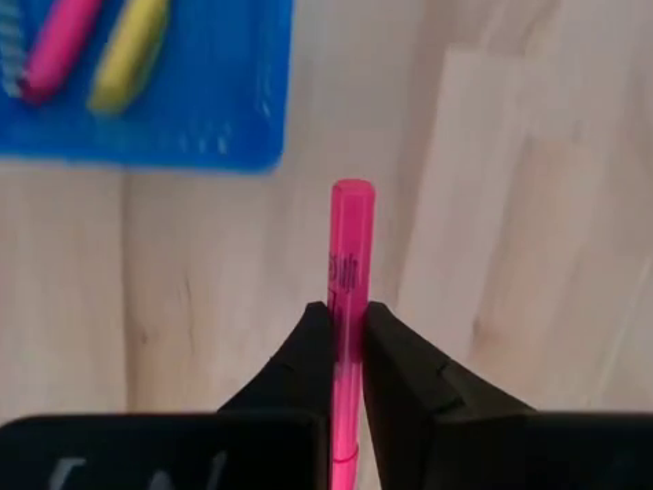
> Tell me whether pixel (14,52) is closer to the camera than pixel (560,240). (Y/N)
Y
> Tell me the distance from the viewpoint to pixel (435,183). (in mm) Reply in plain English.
In this image, the depth of pixel (435,183) is roughly 216 millimetres.
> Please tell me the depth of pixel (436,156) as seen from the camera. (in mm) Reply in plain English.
The distance between the lens and pixel (436,156) is 212 millimetres.
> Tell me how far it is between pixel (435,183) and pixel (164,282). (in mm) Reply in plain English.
The Euclidean distance from pixel (435,183) to pixel (164,282) measures 140 millimetres.
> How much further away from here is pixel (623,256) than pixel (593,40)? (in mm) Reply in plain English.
Pixel (623,256) is farther from the camera than pixel (593,40) by 38 millimetres.
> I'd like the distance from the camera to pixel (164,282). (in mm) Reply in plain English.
Looking through the camera, pixel (164,282) is about 214 millimetres away.
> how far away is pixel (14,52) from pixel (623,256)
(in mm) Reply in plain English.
In the real scene, pixel (623,256) and pixel (14,52) are separated by 298 millimetres, point to point.
